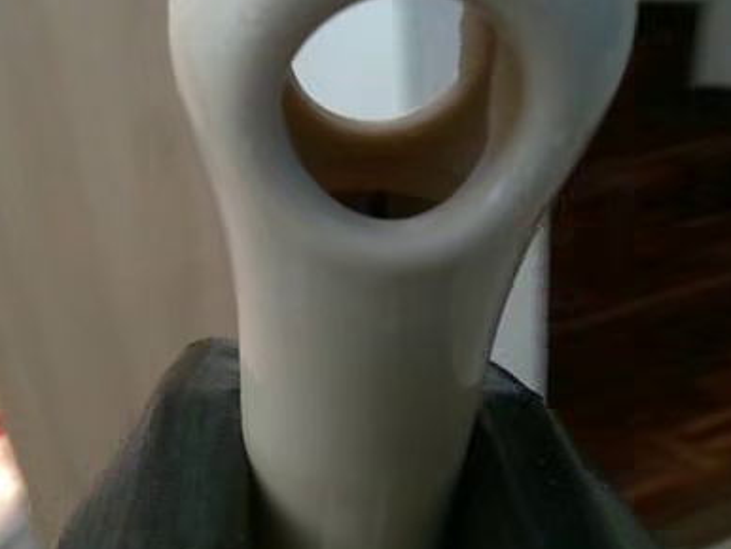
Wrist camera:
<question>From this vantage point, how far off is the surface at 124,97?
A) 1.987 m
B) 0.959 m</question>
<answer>B)</answer>
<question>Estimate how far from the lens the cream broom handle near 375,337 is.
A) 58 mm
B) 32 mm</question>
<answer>A)</answer>
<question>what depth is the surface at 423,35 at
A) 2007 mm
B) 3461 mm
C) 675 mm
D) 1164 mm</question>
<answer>C)</answer>
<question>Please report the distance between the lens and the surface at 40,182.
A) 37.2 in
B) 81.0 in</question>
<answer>A)</answer>
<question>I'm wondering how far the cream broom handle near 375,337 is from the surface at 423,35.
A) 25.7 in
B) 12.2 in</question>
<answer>A)</answer>
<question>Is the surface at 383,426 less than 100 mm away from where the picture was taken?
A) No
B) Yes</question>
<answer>B)</answer>
